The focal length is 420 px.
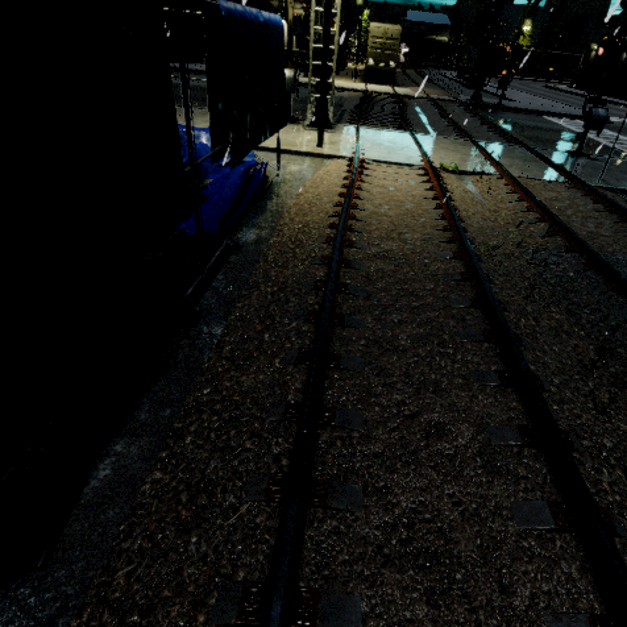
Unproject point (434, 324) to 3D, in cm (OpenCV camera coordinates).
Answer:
(148, 14, 504)

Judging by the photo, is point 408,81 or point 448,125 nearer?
point 448,125

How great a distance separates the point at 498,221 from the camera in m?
8.72

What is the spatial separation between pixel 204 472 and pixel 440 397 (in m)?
2.21

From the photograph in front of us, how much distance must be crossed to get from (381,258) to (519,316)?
87.5 inches

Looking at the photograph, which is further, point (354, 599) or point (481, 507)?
point (481, 507)

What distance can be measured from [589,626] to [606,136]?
91.0 ft

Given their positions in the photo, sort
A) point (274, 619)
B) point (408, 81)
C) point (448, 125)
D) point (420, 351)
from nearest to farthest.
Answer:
1. point (274, 619)
2. point (420, 351)
3. point (448, 125)
4. point (408, 81)

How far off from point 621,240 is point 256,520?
875cm

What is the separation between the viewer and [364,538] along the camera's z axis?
2.82 meters

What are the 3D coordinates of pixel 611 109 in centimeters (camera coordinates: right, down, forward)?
(2866, -1955, 3823)

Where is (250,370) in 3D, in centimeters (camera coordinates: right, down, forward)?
(-61, 57, 425)

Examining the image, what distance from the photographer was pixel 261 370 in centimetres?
423

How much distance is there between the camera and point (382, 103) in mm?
25162

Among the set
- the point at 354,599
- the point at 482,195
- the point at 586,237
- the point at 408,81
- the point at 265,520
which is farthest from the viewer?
the point at 408,81

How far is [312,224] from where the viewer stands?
7.56 m

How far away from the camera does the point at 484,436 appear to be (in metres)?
3.59

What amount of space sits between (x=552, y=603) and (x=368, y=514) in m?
1.25

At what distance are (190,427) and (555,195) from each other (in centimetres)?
1075

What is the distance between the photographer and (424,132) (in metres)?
18.1

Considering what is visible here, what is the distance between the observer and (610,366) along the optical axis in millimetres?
4685

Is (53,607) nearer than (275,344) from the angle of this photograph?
Yes

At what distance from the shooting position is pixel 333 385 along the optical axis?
4050 millimetres
